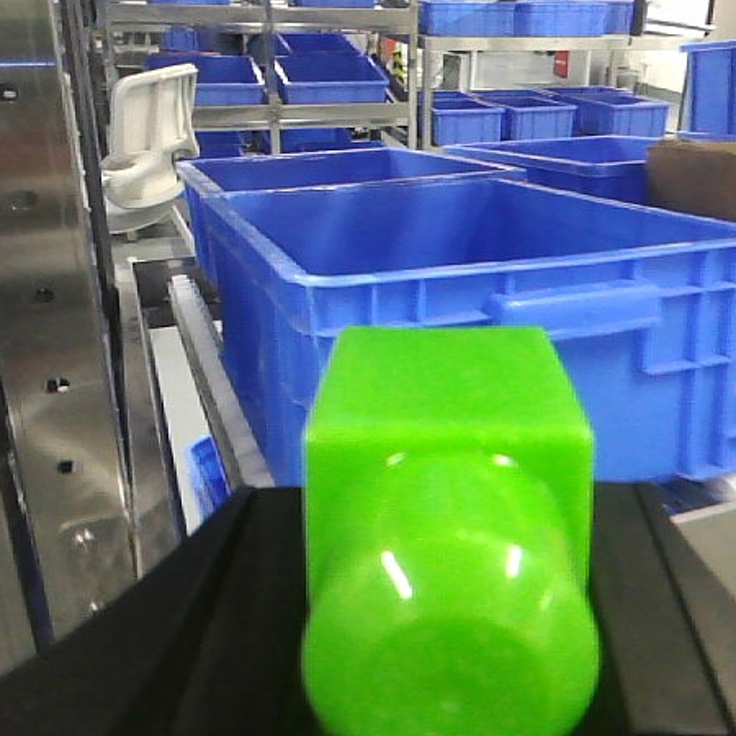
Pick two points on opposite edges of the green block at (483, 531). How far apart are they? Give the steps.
Physical size ≈ 3.2 cm
Edges: (305, 531), (591, 531)
Size in the image = 591 - 305 = 286 px
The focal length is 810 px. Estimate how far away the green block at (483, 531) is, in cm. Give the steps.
Depth = focal length · physical size / size in the image = 810 · 3.2 / 286 = 9.1 cm
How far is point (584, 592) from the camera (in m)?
0.09
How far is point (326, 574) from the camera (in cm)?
8.4
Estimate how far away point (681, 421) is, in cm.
57.7
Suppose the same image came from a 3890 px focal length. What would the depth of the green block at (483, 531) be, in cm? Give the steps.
Depth = focal length · physical size / size in the image = 3890 · 3.2 / 286 = 43.5 cm
